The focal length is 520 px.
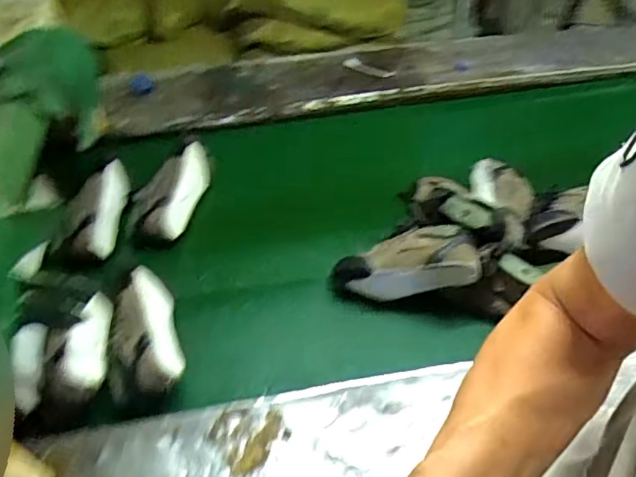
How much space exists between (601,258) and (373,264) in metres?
0.64

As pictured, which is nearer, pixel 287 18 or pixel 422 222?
pixel 422 222

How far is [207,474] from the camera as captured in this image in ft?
2.49

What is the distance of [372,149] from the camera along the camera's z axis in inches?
50.81

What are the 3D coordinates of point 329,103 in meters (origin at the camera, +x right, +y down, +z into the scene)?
(0.030, -0.340, 1.319)

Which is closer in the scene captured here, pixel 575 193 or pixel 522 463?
pixel 522 463

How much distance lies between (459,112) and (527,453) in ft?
3.66

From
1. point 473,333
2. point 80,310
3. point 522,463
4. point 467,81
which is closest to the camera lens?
point 522,463

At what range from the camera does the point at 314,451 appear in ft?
2.56

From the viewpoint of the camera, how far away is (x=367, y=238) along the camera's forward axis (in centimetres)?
109.9

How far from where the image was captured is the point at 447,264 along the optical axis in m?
0.91

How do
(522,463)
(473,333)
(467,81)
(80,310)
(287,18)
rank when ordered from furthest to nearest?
(287,18) > (467,81) > (473,333) > (80,310) > (522,463)

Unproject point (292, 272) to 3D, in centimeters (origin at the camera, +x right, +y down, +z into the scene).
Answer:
(-5.2, 7.0, 108.2)

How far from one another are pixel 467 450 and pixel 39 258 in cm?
94.1

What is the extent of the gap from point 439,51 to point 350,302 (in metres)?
0.84

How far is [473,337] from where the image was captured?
0.97 metres

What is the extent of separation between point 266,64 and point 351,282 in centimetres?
70.9

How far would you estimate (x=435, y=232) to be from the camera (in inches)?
37.49

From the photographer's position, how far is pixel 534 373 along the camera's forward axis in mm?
365

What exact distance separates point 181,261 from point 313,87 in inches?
25.97

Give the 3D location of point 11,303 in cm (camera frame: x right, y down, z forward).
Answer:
(-39.9, 8.5, 68.3)

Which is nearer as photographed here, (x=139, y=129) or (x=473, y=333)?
(x=473, y=333)

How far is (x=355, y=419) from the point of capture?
806 millimetres
